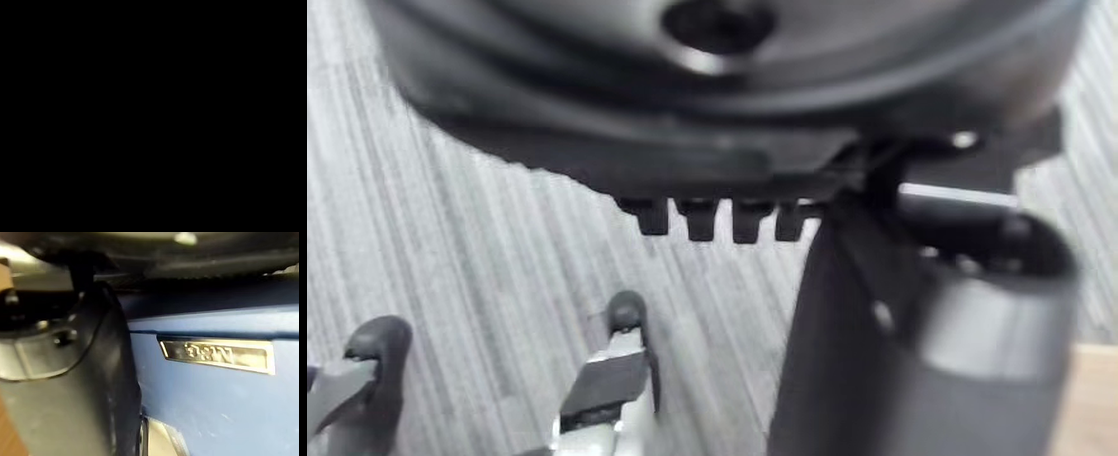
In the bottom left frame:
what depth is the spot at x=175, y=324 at Around 2.7 inches
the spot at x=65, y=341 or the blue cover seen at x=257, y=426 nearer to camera The spot at x=65, y=341
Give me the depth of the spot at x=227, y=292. Around 2.5 inches
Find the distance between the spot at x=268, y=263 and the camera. Around 2.3 inches
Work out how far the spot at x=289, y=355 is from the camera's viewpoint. Around 2.2 inches
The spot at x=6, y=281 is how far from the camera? Around 15.7 inches
